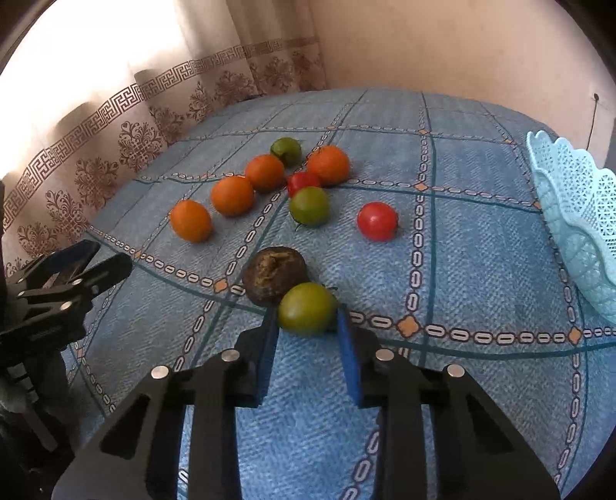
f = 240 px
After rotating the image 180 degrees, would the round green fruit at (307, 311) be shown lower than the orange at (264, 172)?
no

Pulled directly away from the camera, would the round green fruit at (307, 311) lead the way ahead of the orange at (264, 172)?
no

